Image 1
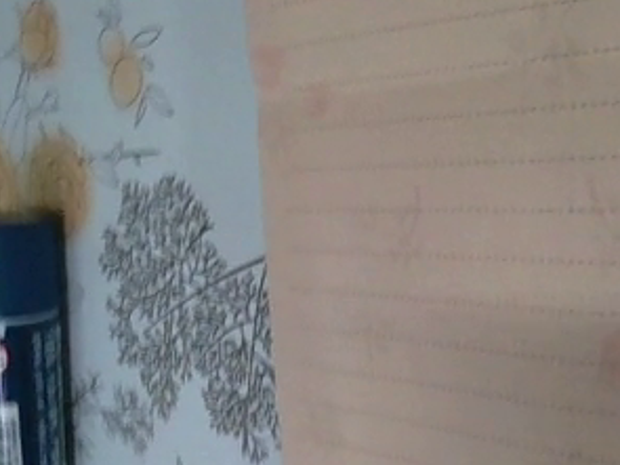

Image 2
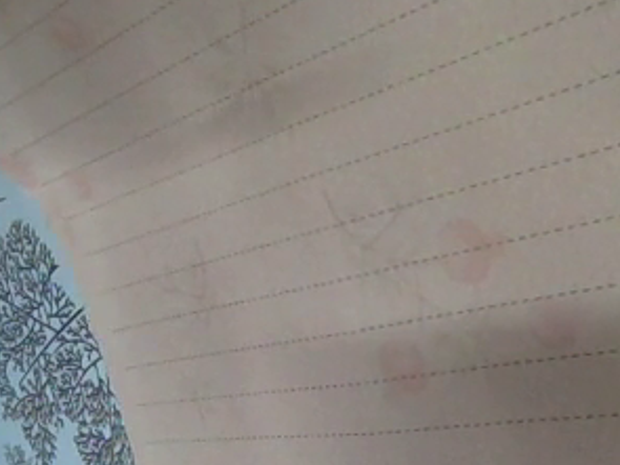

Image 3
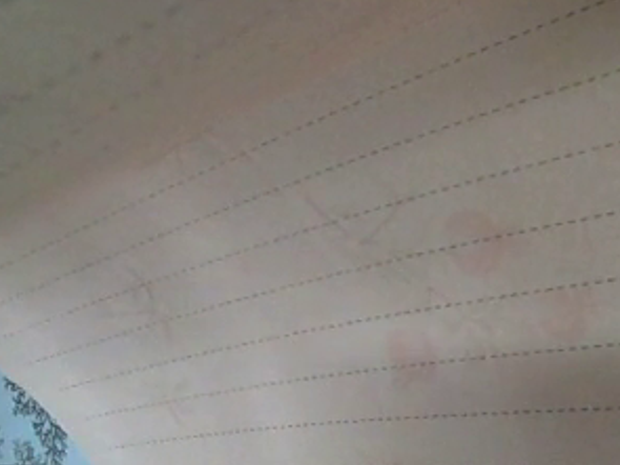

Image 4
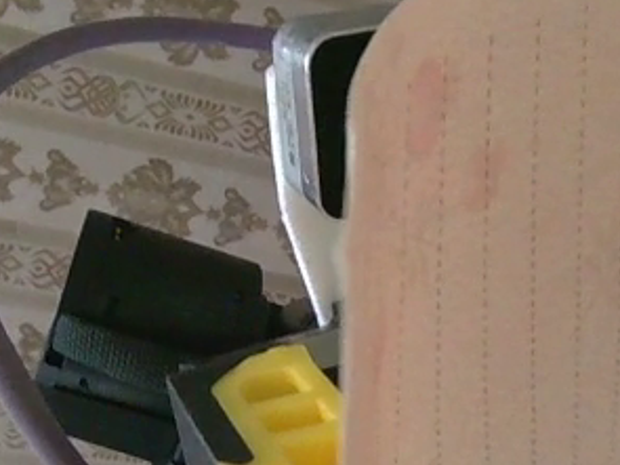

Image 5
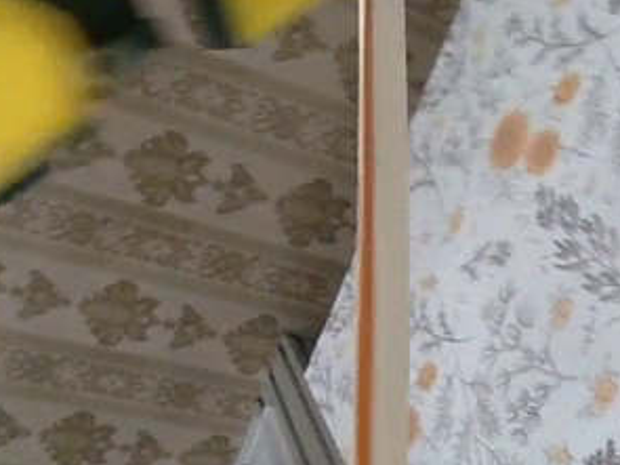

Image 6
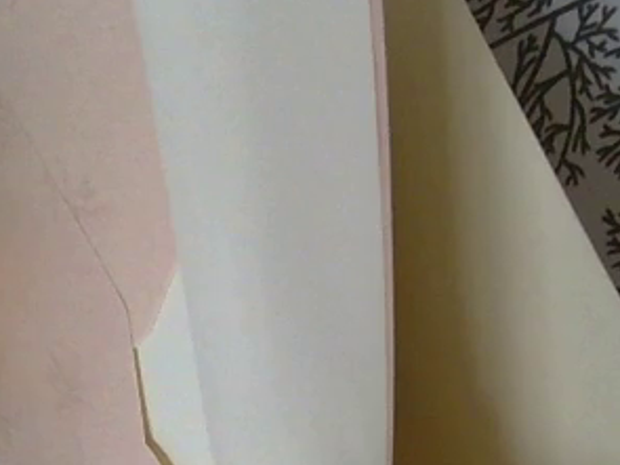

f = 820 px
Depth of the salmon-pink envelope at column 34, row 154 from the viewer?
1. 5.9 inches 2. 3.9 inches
1.
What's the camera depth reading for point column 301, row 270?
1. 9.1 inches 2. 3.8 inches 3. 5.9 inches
2.
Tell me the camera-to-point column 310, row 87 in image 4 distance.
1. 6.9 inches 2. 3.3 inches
1.
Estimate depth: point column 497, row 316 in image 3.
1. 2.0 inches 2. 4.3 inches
2.
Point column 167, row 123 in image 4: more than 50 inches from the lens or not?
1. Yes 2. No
2.
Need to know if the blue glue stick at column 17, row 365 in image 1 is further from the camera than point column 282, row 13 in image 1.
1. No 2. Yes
2.
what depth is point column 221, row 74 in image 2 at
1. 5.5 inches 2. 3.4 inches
1.
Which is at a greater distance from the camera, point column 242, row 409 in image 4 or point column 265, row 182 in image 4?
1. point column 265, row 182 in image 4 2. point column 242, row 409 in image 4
1.
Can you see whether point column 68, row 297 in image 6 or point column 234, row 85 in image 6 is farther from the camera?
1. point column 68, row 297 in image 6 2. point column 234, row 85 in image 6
1.
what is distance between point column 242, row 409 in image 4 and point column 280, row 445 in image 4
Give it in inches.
0.5 inches
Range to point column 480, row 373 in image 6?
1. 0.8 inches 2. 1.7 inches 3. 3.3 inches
3.
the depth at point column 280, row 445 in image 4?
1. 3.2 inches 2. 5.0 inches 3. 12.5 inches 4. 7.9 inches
2.
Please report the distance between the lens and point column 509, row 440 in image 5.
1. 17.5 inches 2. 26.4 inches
1.
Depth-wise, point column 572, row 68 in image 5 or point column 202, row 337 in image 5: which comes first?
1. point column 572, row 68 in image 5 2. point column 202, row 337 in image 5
1.
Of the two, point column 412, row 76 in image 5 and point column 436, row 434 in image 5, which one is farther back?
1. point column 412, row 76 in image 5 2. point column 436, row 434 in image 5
1.
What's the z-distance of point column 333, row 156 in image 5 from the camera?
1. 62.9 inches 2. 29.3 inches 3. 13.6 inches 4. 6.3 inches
2.
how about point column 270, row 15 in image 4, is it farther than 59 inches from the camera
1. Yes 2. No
2.
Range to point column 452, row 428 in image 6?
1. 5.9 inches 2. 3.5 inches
2.
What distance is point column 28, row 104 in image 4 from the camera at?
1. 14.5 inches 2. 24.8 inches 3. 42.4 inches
2.
